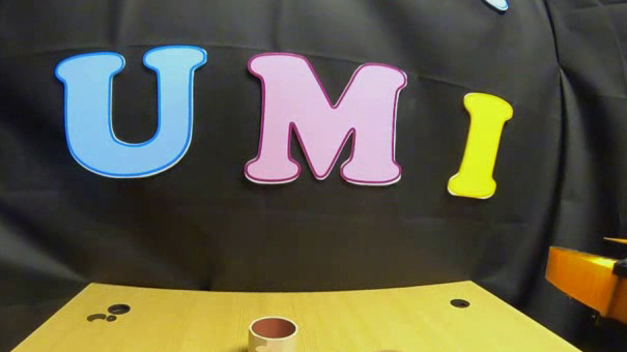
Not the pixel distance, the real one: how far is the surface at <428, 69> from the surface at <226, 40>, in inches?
~18.7 in
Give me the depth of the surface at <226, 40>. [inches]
Approximately 25.3 in.
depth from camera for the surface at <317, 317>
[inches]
Close to 25.9 in.
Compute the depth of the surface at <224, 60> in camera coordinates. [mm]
Approximately 648 mm.
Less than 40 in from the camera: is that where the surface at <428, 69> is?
Yep.
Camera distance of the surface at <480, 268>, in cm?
Close to 91.1 cm.
